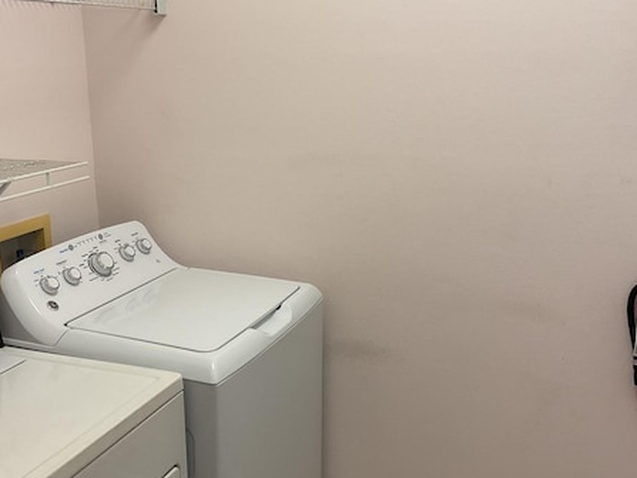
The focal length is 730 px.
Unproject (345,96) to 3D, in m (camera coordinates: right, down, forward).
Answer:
(0.07, -0.37, 1.93)

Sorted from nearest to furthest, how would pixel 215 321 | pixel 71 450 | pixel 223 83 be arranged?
pixel 71 450
pixel 215 321
pixel 223 83

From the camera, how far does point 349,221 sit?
200 cm

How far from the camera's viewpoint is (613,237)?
180cm

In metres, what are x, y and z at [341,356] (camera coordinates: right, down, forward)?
(0.06, 0.33, 2.10)

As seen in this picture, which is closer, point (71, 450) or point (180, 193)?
point (71, 450)

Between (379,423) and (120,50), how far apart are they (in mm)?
1311

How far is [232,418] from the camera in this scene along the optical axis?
5.15ft

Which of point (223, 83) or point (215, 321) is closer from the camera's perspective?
point (215, 321)

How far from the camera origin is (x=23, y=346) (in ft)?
5.53

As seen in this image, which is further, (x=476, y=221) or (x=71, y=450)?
(x=476, y=221)

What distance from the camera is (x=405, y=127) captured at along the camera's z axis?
190cm

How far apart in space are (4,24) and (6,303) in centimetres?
72

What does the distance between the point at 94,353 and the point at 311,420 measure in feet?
2.22

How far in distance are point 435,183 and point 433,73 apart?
0.91 feet

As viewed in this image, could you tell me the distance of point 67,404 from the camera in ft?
4.54

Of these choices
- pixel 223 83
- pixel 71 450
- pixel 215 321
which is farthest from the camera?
pixel 223 83

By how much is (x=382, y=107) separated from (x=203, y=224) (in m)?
0.64

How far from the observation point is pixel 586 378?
1898 millimetres

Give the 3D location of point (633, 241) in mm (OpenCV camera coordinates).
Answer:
(744, 6, 1783)

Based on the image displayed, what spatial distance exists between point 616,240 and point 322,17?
91 cm

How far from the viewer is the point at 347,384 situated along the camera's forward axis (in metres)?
2.11

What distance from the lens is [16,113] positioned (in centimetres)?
190
